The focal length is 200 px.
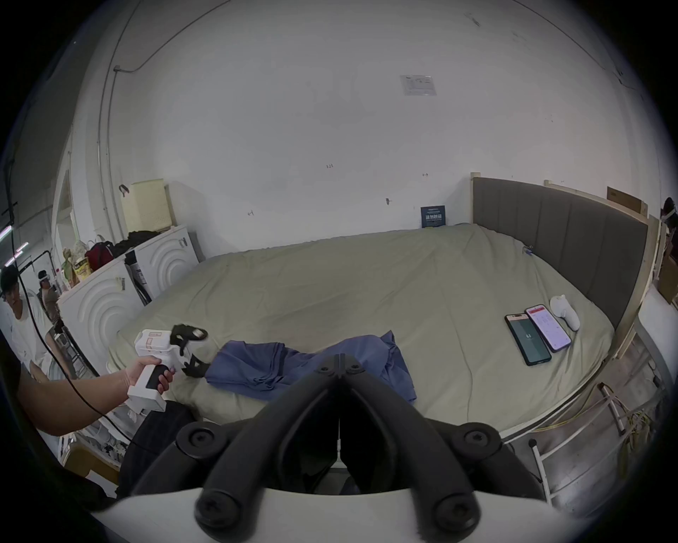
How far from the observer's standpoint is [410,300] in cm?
55.0

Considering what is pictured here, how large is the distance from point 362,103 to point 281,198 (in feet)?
2.766

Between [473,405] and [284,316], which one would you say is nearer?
[473,405]

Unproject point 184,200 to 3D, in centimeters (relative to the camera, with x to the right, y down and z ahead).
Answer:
(-135.7, -62.1, 135.1)

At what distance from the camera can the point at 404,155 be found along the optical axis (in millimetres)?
1098

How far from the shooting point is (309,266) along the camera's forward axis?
0.905m

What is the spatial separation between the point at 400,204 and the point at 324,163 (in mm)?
563

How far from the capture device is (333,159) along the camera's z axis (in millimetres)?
1153

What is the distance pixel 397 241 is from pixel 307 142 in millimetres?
852

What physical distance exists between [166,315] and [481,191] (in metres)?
1.788

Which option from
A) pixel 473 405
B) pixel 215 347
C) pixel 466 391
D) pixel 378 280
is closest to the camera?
pixel 473 405

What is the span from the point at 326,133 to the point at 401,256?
92.0 centimetres

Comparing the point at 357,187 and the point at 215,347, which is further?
the point at 357,187

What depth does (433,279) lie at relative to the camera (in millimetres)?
622

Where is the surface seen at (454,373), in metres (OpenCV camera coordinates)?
(0.226, 0.199, 0.319)

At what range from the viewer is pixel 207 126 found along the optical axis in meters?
1.063

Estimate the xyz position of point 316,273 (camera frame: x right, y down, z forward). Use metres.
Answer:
(-0.092, 0.006, 0.825)

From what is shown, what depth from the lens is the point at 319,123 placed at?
41.46 inches

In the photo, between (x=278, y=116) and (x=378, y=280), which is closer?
(x=378, y=280)

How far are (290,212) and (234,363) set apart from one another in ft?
3.813

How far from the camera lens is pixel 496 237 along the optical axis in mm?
765

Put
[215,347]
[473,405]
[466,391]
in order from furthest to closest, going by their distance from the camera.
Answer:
[215,347] → [466,391] → [473,405]

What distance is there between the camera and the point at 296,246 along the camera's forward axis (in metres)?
1.244
